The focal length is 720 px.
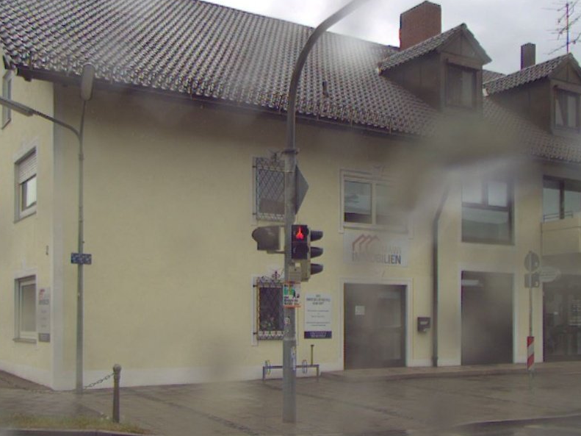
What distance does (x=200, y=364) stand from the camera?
15996 millimetres

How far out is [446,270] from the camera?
2084 cm

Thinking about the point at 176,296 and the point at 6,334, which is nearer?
the point at 176,296

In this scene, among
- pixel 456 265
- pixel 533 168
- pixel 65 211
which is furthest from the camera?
pixel 533 168

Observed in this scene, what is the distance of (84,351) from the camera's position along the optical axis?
47.6 ft

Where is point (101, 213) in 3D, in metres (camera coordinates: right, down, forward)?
(-3.99, -0.10, 15.08)

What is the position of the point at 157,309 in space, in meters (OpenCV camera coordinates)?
(-2.92, 1.91, 15.56)

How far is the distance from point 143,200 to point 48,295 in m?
2.90

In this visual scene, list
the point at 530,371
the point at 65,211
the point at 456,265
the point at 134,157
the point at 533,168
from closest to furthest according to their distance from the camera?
the point at 65,211, the point at 134,157, the point at 530,371, the point at 456,265, the point at 533,168

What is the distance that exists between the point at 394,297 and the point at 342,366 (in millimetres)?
3101

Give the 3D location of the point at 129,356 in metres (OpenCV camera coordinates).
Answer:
(-3.46, 2.85, 15.07)

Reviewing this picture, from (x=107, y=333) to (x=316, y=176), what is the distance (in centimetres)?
662

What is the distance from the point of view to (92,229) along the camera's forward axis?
49.0 feet

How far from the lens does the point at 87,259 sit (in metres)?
14.8

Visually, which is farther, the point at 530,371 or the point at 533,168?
the point at 533,168

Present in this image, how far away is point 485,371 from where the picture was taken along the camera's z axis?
17.2m

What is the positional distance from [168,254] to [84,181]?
2.38 m

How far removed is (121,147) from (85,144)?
803 millimetres

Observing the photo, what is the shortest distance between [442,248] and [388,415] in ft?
31.1

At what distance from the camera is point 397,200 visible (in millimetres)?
20068

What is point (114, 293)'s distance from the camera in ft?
49.3

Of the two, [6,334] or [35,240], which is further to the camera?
[6,334]

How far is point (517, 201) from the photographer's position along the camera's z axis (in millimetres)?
22705
